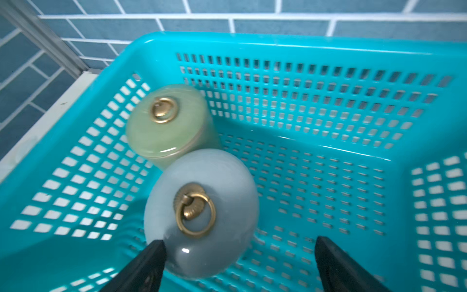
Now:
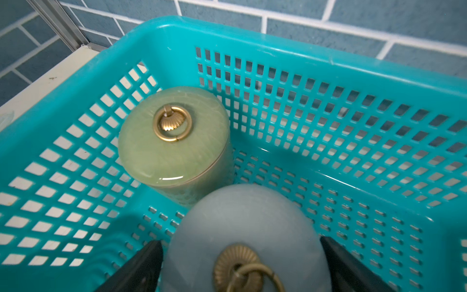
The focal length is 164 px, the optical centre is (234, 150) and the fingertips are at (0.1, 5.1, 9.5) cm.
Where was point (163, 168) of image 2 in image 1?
[160, 144]
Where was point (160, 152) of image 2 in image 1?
[156, 132]
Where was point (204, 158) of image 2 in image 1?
[189, 132]
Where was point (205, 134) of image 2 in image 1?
[188, 114]
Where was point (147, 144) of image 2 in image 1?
[146, 127]
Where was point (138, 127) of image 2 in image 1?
[139, 117]
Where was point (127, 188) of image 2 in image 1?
[137, 177]
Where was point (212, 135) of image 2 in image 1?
[193, 114]
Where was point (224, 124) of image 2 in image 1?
[201, 105]
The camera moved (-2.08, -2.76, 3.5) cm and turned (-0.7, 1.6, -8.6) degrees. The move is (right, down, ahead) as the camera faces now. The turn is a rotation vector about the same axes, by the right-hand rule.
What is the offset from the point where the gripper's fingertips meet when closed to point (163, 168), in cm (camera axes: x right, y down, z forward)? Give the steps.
Match in image 1: (160, 144)
Lens distortion: small
Corrected for the turn = (160, 144) rotated by (0.7, -1.6, 8.6) degrees = (156, 130)
Shift in y = 130 - 168 = -38 px
Pixels from centre = 130 - 150 = -20 px
Depth = (focal length × move down - pixels from centre × move ahead) / shift = (164 × (-2.76) - (-20) × 3.5) / (-38) = (-452.64 - (-70)) / (-38) = -382.64 / (-38) = 10.1 cm
Right of the camera = (x - centre x) × depth / focal length = (163 - 234) × 10.1 / 164 = -4.4 cm
Down from the camera = (y - centre y) × depth / focal length = (168 - 150) × 10.1 / 164 = 1.1 cm
Offset = (right, down, depth) - fingertips = (-4.4, 1.1, 10.1) - (0.1, 5.1, 9.5) = (-4.5, -4.0, 0.6) cm
Between the fingers? no
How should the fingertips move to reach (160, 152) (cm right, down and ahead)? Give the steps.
Match in image 1: (156, 132)
Lens distortion: small
Corrected for the turn = (156, 132) rotated by (0.7, -1.6, 8.6) degrees = (154, 118)
Shift in y = 118 - 152 = -34 px
Pixels from centre = 118 - 150 = -32 px
Depth = (focal length × move down - pixels from centre × move ahead) / shift = (164 × (-2.76) - (-32) × 3.5) / (-34) = (-452.64 - (-112)) / (-34) = -340.64 / (-34) = 10.0 cm
Right of the camera = (x - centre x) × depth / focal length = (160 - 234) × 10.0 / 164 = -4.5 cm
Down from the camera = (y - centre y) × depth / focal length = (152 - 150) × 10.0 / 164 = 0.1 cm
Offset = (right, down, depth) - fingertips = (-4.5, 0.1, 10.0) - (0.1, 5.1, 9.5) = (-4.6, -5.0, 0.5) cm
Between the fingers? no
